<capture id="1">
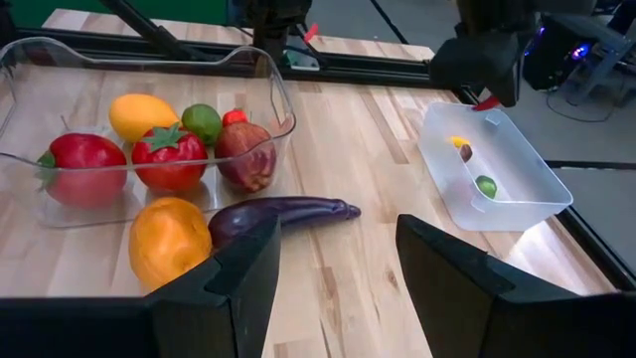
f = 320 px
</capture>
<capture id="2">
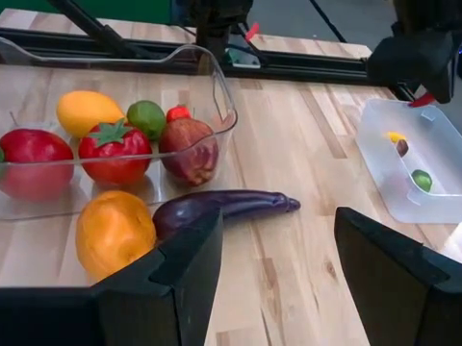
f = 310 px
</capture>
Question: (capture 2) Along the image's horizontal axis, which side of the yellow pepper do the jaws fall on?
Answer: right

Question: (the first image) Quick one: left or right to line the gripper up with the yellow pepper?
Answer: left

